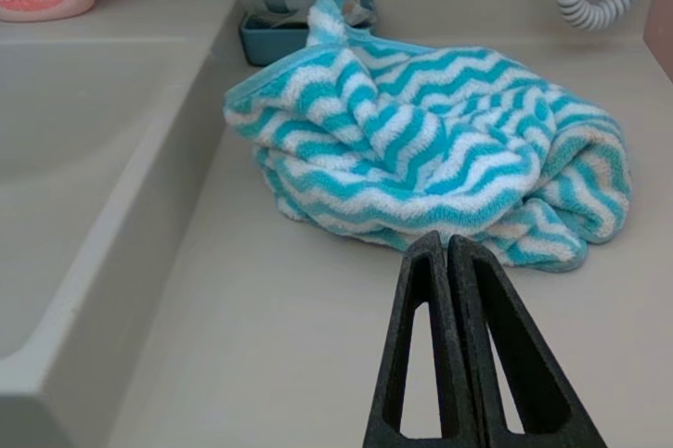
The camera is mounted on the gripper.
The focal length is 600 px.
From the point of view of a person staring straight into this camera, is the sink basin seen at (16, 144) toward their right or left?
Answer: Right.
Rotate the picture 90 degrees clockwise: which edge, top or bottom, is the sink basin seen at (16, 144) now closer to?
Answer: Top.
